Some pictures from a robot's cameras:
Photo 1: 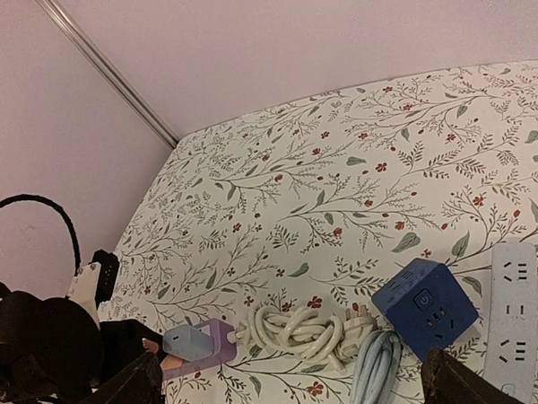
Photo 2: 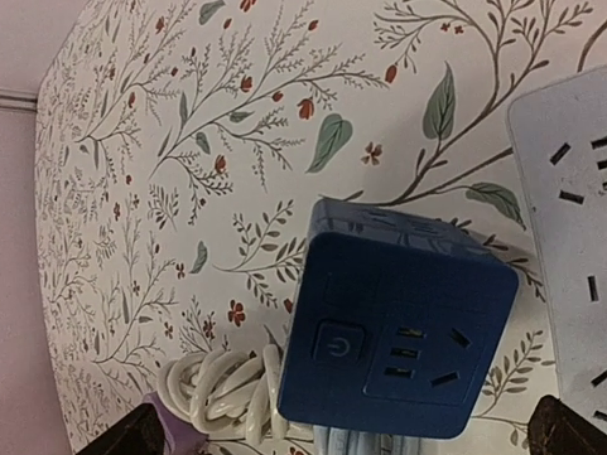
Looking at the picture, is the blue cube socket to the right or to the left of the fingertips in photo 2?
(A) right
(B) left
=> A
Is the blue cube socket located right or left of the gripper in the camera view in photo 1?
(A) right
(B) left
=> A
